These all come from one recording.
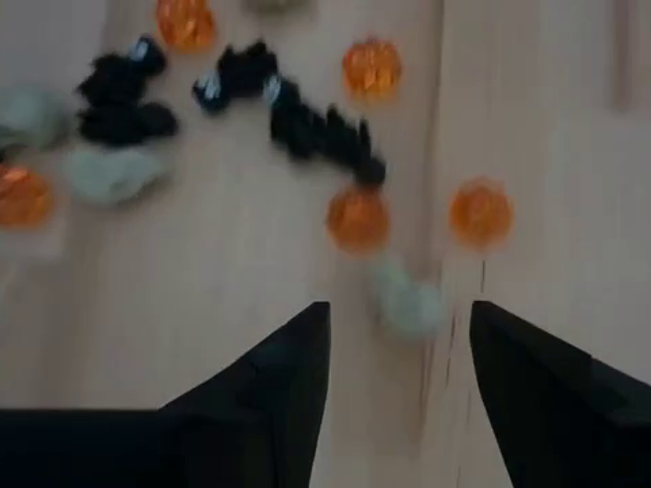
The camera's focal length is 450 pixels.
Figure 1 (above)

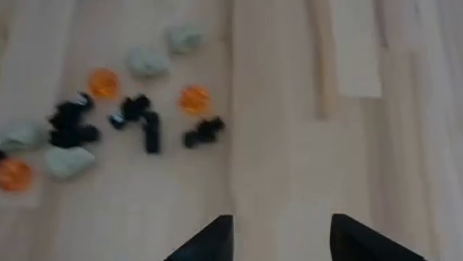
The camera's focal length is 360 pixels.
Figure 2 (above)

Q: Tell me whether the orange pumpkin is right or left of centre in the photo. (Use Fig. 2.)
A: Left
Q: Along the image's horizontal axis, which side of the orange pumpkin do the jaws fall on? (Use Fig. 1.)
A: Right
